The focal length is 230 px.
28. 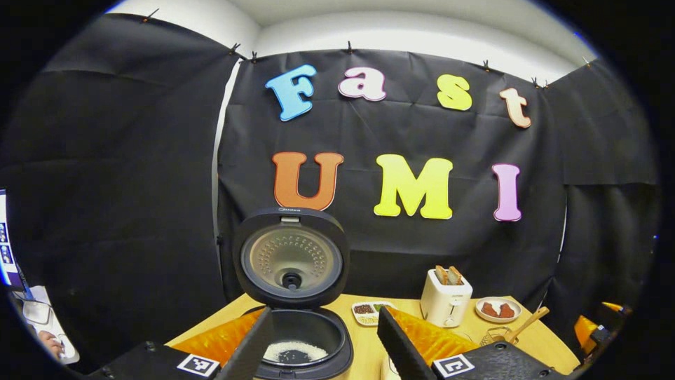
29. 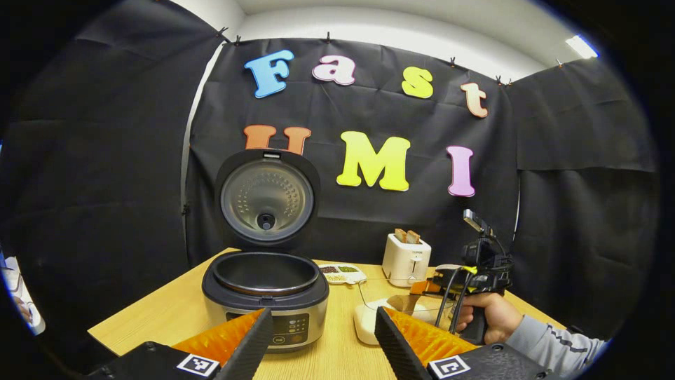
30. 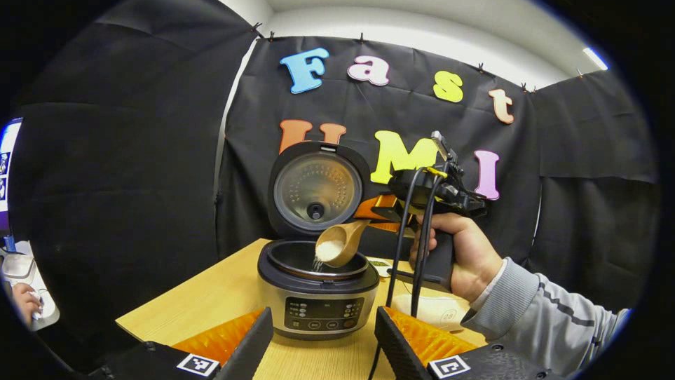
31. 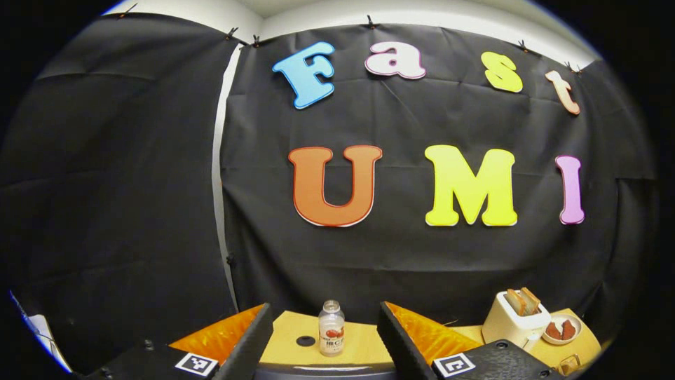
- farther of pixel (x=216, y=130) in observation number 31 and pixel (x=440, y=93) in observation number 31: Pixel (x=216, y=130) in observation number 31
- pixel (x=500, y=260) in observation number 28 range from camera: 29.3 inches
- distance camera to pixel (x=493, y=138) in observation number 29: 36.8 inches
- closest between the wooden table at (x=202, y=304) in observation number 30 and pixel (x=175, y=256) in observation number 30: The wooden table at (x=202, y=304) in observation number 30
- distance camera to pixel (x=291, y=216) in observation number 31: 27.8 inches
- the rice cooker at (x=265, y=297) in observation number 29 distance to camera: 10.6 inches
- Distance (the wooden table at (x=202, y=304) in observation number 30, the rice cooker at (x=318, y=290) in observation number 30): 9.6 inches
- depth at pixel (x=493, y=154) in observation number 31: 23.1 inches
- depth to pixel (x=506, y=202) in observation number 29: 35.5 inches
